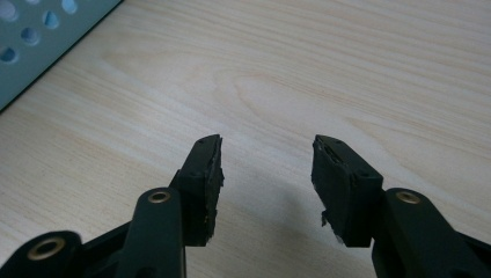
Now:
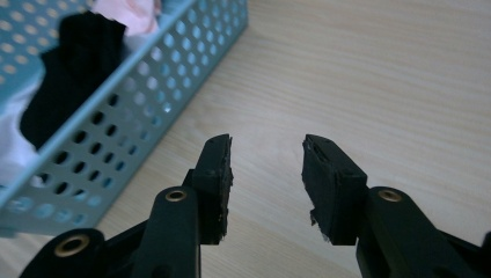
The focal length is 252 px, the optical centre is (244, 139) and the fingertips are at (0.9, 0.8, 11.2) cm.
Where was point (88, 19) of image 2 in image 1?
out of view
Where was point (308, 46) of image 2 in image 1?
out of view
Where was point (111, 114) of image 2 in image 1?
out of view
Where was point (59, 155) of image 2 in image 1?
out of view
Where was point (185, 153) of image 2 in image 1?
[84, 90]
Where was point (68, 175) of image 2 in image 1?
out of view
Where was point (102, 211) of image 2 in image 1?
out of view
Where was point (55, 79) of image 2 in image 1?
out of view
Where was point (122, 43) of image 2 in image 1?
out of view
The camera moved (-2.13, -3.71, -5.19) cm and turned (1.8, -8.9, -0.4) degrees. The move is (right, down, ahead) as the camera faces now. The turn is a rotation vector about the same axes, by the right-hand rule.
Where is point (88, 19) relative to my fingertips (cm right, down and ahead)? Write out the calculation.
Same point in image 1: out of view, so can't triangulate
Depth by eye ~ 21.2 cm
Right of the camera ~ -13.3 cm
Down from the camera ~ -10.3 cm
From the fingertips = (right, down, depth) - fingertips = (-13.3, -10.3, 21.2) - (0.9, 0.8, 11.2) = (-14.2, -11.1, 10.0) cm
Between the fingers? no
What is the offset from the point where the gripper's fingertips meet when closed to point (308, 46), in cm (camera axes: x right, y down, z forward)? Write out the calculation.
Same point in image 1: out of view, so can't triangulate
Depth by eye ~ 25.9 cm
Right of the camera = (x - centre x) * depth / focal length = (308 - 244) * 25.9 / 252 = 6.6 cm
Down from the camera = (y - centre y) * depth / focal length = (46 - 139) * 25.9 / 252 = -9.6 cm
From the fingertips = (right, down, depth) - fingertips = (6.6, -9.6, 25.9) - (0.9, 0.8, 11.2) = (5.7, -10.4, 14.7) cm
Between the fingers? no
